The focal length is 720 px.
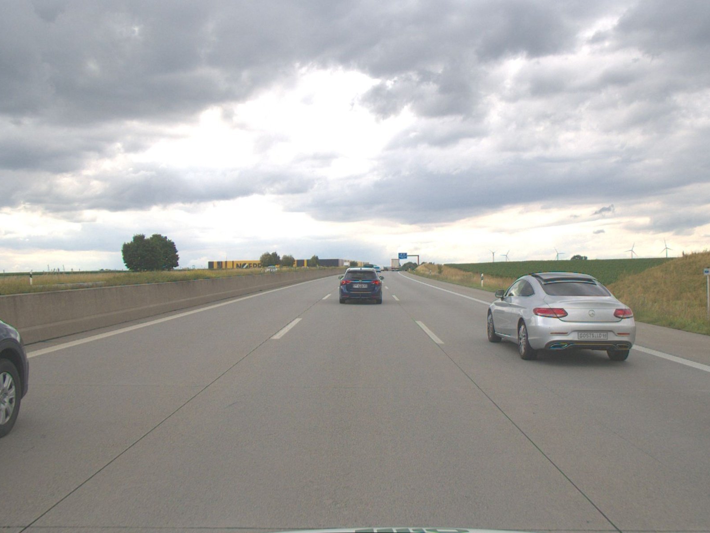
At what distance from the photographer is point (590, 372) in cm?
1042

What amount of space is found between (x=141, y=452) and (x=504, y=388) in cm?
489

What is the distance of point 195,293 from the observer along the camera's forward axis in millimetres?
27355

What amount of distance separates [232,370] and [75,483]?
18.0ft

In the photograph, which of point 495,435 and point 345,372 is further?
point 345,372

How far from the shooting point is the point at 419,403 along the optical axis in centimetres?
810

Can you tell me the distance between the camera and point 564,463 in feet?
18.5

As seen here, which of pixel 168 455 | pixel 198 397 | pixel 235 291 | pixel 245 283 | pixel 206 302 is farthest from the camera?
pixel 245 283

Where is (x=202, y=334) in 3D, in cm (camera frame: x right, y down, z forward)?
(-337, 143, 1589)

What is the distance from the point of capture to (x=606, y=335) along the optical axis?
984 cm

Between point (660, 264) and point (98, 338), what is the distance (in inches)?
2506

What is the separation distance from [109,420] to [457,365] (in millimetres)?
5741

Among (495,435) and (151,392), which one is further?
(151,392)

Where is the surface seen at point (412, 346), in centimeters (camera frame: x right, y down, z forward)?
(112, 149, 1400)

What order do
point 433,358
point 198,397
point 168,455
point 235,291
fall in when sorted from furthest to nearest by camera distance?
point 235,291
point 433,358
point 198,397
point 168,455

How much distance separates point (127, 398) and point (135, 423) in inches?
50.2

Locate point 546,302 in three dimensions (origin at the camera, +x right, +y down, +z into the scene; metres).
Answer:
(3.00, 0.54, 11.17)

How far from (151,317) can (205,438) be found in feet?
50.3

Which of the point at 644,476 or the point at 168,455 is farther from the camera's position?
the point at 168,455

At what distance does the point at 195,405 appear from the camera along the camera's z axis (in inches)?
314

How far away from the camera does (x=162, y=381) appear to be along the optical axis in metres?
9.45

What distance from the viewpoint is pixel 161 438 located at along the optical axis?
21.0 feet

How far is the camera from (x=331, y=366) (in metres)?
11.1
